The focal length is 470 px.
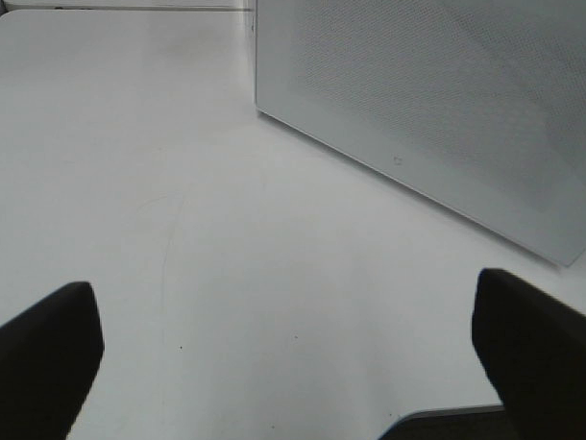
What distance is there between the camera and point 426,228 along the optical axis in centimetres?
45.4

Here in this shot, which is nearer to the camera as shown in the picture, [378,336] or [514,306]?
[514,306]

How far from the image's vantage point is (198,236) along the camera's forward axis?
1.418ft

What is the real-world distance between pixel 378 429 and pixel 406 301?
0.108 meters

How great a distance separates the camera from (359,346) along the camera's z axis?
0.375m

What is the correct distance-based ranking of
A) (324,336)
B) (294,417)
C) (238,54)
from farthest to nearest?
1. (238,54)
2. (324,336)
3. (294,417)

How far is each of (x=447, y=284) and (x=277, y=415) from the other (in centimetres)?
18.2

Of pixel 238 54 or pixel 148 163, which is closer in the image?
pixel 148 163

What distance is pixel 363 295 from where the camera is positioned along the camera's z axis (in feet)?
1.324

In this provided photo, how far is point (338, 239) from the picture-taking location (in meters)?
0.439

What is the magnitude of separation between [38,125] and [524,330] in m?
0.542

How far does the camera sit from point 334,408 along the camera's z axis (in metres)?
0.344

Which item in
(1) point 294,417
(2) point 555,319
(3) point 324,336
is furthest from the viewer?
(3) point 324,336

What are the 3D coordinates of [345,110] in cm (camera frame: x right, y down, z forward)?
(4.9, -10.2, 43.6)

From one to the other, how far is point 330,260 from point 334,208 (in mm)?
62

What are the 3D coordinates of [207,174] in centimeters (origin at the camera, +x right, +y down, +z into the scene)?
(-8.8, -4.7, 48.2)

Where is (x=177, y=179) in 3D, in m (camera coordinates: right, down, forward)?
(-0.117, -0.041, 0.475)

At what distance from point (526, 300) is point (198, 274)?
33.3 cm

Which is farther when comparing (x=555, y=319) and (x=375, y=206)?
(x=375, y=206)

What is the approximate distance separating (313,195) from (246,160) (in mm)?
84

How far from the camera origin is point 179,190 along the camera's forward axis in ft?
1.529

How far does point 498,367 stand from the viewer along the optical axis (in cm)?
11.3

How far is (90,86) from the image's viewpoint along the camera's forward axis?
0.564 metres
